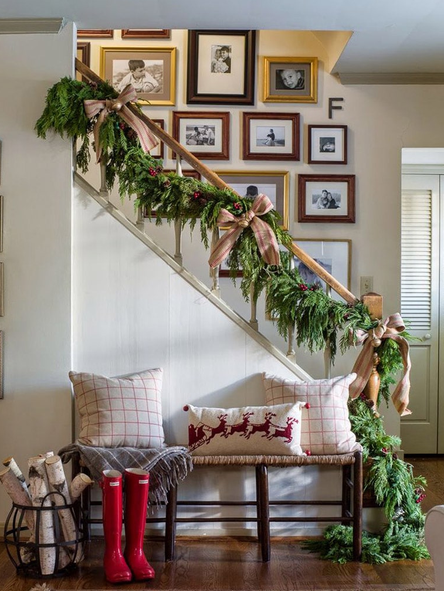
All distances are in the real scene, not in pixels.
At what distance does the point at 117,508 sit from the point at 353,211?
251cm

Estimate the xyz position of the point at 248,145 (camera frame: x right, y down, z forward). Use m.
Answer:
(0.17, -0.98, 4.41)

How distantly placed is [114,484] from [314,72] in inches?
117

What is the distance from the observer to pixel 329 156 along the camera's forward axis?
442 cm

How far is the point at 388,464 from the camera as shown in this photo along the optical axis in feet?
10.7

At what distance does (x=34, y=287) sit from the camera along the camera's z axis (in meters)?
3.43

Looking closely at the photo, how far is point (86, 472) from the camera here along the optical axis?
3.15 metres

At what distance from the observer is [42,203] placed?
3432mm

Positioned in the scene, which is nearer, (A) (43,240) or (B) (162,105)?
(A) (43,240)

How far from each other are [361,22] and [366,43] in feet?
1.20

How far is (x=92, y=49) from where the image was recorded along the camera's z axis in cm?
446

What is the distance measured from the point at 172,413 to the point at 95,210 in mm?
1114

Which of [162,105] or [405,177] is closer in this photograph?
[162,105]

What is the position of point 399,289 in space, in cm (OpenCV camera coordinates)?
(117, -4, 443)

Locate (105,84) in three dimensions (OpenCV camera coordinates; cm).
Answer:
(-60, -109, 346)

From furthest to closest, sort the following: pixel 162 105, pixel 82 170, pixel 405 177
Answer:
pixel 405 177 > pixel 162 105 > pixel 82 170

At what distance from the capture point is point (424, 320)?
525 centimetres

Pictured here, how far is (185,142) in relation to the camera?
4.42 meters

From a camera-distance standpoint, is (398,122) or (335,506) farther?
(398,122)

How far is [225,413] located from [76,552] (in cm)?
90

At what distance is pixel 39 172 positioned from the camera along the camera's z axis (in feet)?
11.3

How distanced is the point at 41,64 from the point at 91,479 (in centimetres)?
208

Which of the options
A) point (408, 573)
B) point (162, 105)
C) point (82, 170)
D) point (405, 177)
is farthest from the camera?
point (405, 177)
